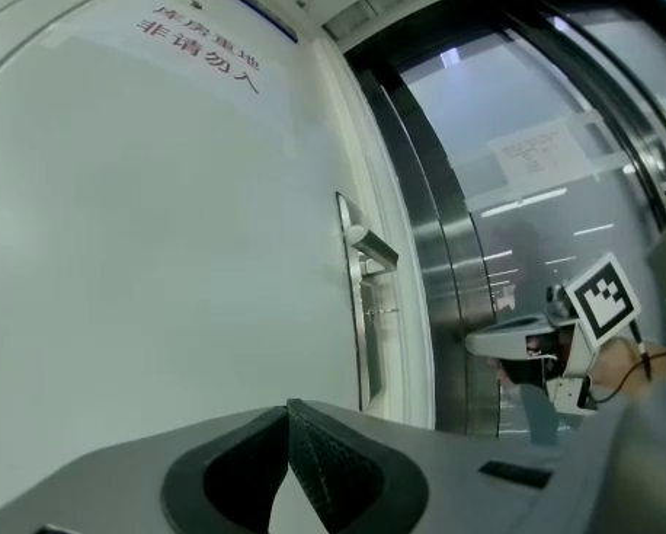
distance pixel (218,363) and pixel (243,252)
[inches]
Around 3.7 inches.

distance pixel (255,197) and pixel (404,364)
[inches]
Around 13.2 inches.

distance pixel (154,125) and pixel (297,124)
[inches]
Around 9.5 inches.

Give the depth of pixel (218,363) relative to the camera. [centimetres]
12.8 centimetres.

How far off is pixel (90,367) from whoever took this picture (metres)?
Approximately 0.062 metres.

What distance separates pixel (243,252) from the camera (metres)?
Roughly 0.175 metres from the viewpoint.

